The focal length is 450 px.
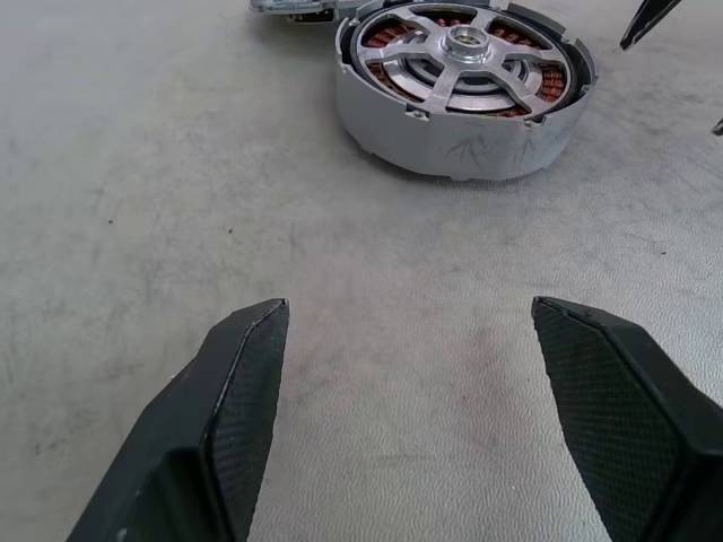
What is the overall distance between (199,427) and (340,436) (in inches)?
1.67

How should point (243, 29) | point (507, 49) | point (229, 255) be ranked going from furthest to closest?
point (243, 29) → point (507, 49) → point (229, 255)

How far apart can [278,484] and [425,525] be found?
0.030m

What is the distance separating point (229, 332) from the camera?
0.275 ft

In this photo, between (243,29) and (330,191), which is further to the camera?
(243,29)

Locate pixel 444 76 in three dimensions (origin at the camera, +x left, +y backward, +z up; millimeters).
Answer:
(-28, -151, 68)

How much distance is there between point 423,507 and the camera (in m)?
0.088

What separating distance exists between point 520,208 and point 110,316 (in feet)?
0.404

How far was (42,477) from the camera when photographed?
8.7cm

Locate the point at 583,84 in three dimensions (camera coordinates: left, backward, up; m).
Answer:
(-0.075, -0.149, 0.065)

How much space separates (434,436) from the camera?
0.317 feet

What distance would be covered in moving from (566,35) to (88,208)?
0.178 meters

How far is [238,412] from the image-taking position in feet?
0.231

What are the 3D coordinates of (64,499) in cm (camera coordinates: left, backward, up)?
(5.7, -8.5, -4.4)

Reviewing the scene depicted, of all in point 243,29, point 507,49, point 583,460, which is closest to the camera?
point 583,460

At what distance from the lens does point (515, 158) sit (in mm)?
138

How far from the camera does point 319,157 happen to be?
0.502 feet

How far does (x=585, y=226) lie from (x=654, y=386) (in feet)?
0.290

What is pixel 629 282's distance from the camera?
127mm

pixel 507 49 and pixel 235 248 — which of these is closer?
pixel 235 248

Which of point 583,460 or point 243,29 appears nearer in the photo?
point 583,460

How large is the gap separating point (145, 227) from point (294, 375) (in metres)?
0.066

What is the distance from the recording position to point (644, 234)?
0.139 meters
